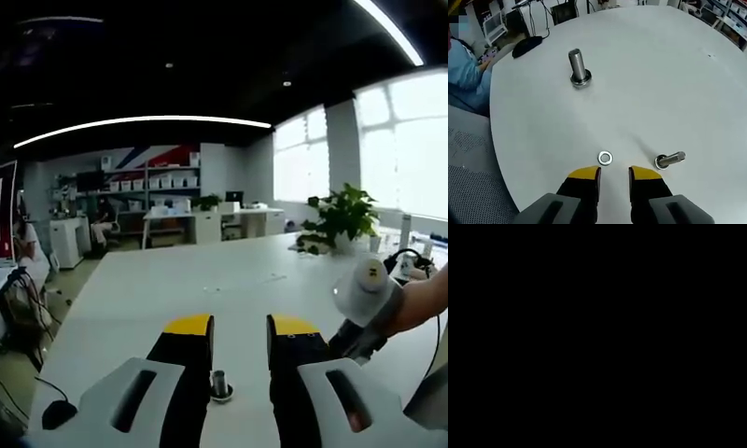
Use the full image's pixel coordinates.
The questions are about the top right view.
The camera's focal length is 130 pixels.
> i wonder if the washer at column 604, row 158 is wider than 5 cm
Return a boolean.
False
